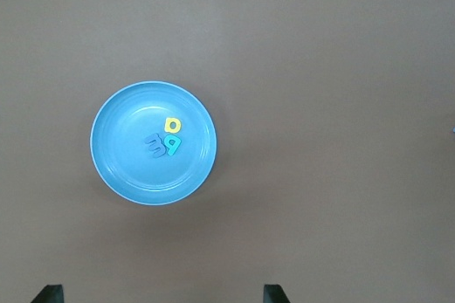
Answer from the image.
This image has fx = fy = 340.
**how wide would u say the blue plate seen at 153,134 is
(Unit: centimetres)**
19.6

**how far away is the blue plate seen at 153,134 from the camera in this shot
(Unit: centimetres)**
54.2

